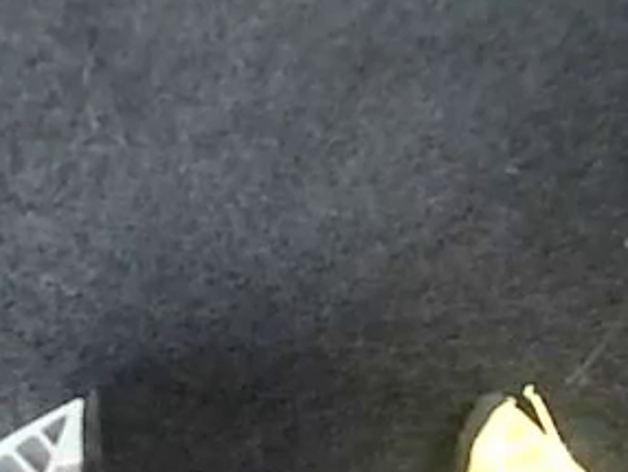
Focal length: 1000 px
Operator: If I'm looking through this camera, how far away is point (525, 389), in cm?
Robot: 12.4 cm
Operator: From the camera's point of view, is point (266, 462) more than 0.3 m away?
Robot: no
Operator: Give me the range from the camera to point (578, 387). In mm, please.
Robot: 125 mm
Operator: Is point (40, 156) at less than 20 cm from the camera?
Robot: yes
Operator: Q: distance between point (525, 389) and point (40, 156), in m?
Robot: 0.063 m
